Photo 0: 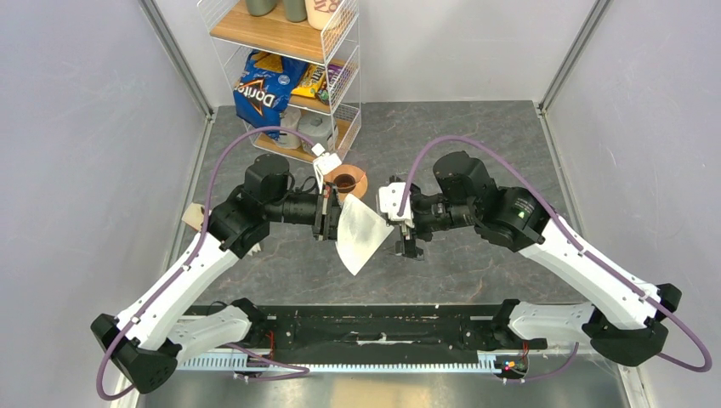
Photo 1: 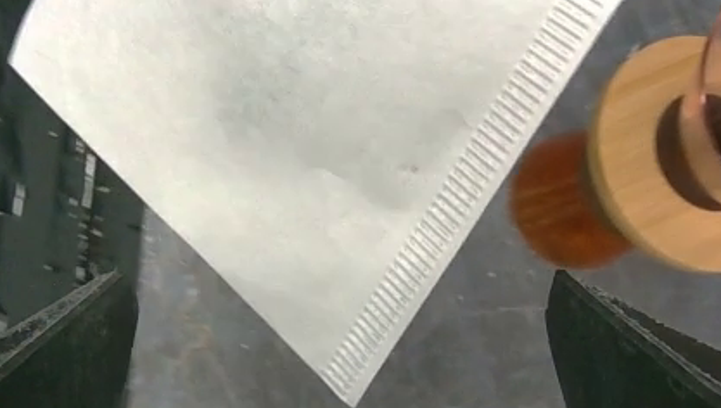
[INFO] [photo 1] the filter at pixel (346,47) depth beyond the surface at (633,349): 0.021 m.
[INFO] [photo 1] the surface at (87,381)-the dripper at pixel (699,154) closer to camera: The surface at (87,381).
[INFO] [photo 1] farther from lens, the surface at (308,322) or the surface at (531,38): The surface at (308,322).
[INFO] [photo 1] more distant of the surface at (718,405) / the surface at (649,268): The surface at (649,268).
